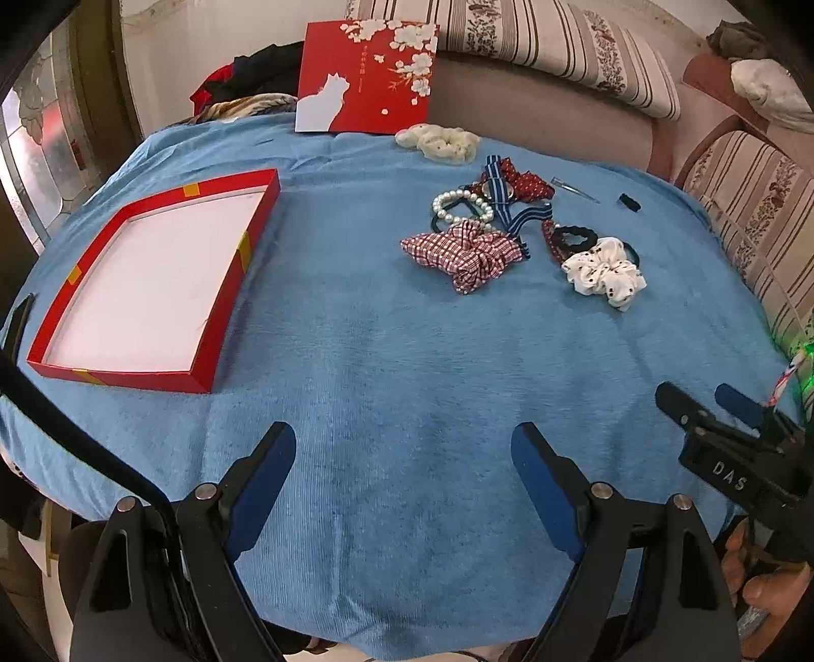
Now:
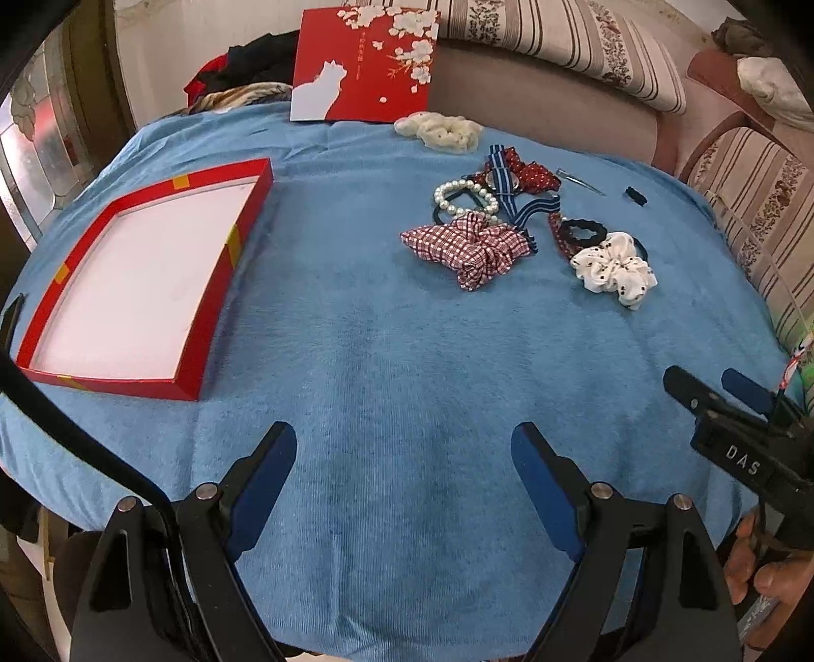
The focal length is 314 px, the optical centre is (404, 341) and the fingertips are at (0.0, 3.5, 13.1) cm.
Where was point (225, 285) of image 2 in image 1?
[236, 289]
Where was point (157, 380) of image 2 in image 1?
[173, 372]
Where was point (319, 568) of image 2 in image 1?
[321, 547]
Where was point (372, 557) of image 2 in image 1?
[371, 538]
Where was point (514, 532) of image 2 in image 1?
[505, 517]
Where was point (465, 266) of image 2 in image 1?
[460, 271]
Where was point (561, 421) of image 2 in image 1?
[550, 414]
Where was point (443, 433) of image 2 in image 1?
[438, 423]
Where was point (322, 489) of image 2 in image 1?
[325, 472]
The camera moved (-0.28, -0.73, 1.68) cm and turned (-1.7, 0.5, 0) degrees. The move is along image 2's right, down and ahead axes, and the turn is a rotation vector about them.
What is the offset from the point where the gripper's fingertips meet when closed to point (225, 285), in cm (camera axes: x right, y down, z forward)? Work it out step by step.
Match in image 1: (236, 289)
Lens distortion: too large to triangulate
Estimated depth ≈ 20.6 cm
Right of the camera ≈ -13.6 cm
Down from the camera ≈ -4.2 cm
From the fingertips = (right, down, depth) - fingertips = (-13.6, -4.2, 20.6) - (0.0, 3.5, 13.1) = (-13.6, -7.7, 7.5) cm
Between the fingers? no
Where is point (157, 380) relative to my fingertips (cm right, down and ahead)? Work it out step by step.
Match in image 1: (173, 372)
Lens distortion: too large to triangulate
Estimated depth ≈ 13.9 cm
Right of the camera ≈ -14.4 cm
Down from the camera ≈ 2.3 cm
From the fingertips = (right, down, depth) - fingertips = (-14.4, 2.3, 13.9) - (0.0, 3.5, 13.1) = (-14.4, -1.2, 0.8) cm
Between the fingers? no
